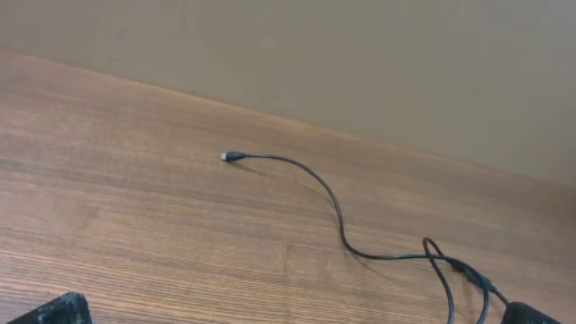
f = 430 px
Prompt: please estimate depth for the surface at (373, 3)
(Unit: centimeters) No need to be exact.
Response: ~56 cm

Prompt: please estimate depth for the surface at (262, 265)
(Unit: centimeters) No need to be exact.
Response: ~36 cm

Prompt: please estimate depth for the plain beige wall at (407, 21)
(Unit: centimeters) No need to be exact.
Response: ~57 cm

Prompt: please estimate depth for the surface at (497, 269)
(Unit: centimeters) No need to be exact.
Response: ~45 cm

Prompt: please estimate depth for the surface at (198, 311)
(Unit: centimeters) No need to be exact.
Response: ~30 cm

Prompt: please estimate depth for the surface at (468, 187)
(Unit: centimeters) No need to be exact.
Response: ~61 cm

